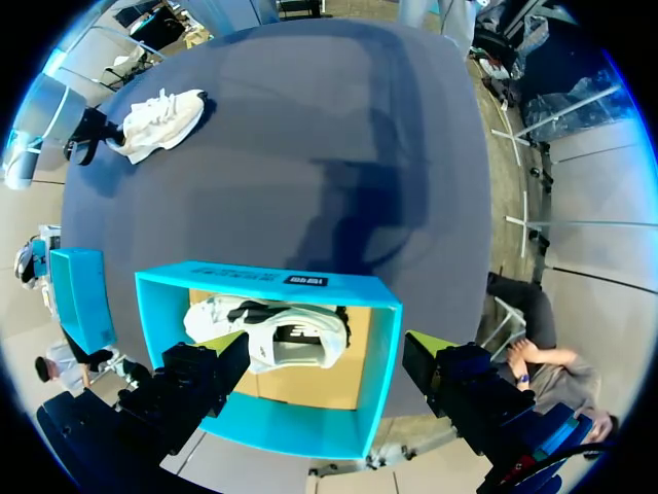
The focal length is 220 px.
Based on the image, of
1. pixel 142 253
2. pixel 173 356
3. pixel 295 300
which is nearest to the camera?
pixel 173 356

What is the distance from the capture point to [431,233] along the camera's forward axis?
13.62 inches

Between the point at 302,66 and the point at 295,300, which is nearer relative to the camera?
the point at 295,300

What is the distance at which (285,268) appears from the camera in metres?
0.363

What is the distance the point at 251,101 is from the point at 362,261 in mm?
383

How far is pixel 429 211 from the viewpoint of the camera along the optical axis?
13.53 inches

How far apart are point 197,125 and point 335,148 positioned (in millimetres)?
311

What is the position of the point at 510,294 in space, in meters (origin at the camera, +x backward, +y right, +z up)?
(-0.851, 0.990, -0.232)

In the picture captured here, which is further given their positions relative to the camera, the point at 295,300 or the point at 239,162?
the point at 239,162

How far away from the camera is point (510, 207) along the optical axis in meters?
1.040

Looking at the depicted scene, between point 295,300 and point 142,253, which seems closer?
point 295,300

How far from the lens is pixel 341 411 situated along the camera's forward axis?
0.367 m

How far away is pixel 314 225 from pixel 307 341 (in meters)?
0.185

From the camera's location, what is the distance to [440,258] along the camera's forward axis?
0.349m

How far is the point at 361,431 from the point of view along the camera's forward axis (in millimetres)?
280

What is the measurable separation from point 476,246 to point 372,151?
26.1 cm

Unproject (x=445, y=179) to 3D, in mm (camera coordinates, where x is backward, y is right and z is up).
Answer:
(-337, 214, 131)

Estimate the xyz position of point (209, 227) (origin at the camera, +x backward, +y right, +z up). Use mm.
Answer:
(-365, -222, 45)

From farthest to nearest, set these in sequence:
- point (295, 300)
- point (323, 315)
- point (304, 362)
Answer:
point (323, 315) → point (304, 362) → point (295, 300)

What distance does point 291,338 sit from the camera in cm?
32.0

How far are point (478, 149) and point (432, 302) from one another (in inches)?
12.67

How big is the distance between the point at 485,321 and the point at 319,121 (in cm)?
151.9

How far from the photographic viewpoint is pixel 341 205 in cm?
35.0
